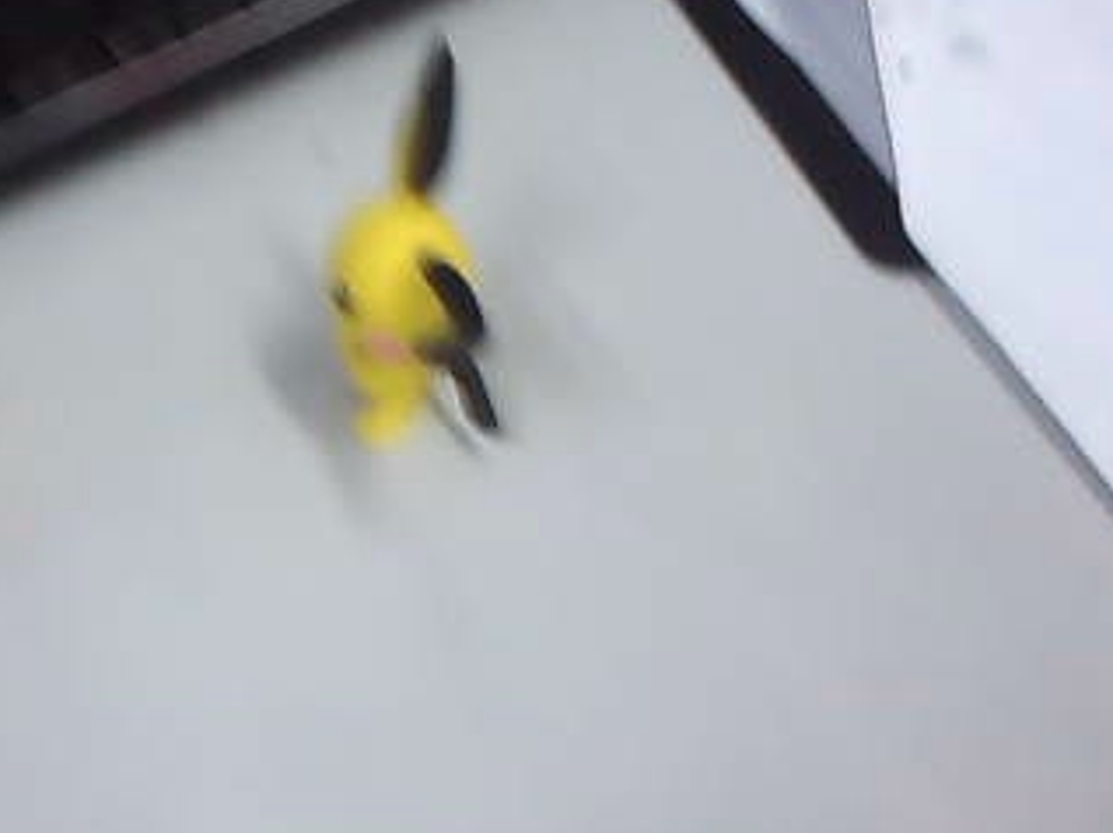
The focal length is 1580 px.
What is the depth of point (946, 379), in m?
0.342
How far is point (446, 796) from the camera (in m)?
0.271
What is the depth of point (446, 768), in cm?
27.4
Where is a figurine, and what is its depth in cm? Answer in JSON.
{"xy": [407, 302], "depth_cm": 29.4}
